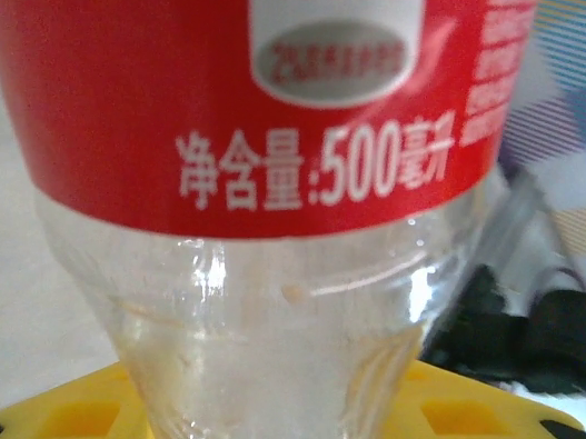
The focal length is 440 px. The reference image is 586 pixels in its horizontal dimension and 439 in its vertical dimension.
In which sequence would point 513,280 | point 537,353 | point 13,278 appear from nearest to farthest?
point 13,278
point 537,353
point 513,280

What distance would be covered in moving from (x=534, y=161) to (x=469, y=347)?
0.34m

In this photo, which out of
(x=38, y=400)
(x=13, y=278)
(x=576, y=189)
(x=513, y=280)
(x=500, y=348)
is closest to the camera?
(x=38, y=400)

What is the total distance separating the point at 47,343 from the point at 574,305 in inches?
16.61

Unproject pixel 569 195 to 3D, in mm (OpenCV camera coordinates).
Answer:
(404, -36, 658)

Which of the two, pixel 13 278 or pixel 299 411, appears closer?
pixel 299 411

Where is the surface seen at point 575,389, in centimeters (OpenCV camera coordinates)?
(23.6, 14.3, 38.1)

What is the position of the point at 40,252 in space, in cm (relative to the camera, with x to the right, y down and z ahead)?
(-15.0, 2.0, 24.9)

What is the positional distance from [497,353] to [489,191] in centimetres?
23.6

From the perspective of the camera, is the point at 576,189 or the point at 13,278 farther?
the point at 576,189

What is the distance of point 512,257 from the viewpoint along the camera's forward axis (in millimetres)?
601

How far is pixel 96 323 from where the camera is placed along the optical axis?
26.3 centimetres

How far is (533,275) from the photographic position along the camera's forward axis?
63.7 centimetres

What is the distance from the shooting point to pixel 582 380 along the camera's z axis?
1.225ft

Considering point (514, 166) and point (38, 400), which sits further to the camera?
point (514, 166)

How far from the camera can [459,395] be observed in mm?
73

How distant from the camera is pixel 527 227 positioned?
0.64 meters

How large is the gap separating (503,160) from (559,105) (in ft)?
0.37

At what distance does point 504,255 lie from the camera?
589mm

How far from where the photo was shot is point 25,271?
24.3 centimetres

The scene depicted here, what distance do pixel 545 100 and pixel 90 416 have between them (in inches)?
26.76

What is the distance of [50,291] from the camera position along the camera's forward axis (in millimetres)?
250
